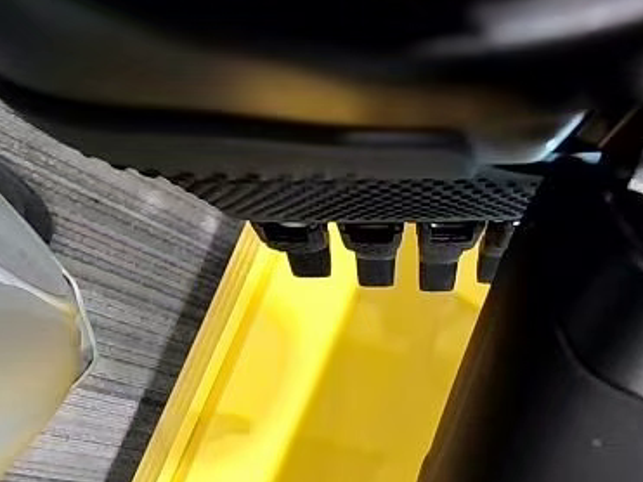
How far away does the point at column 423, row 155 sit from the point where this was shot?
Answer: Approximately 6.3 cm.
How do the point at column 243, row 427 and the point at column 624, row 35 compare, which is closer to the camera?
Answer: The point at column 624, row 35.
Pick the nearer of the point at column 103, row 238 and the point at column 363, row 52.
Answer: The point at column 363, row 52.
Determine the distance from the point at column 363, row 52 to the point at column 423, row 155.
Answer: Approximately 1.6 cm.
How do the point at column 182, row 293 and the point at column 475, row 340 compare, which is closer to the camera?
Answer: The point at column 475, row 340.
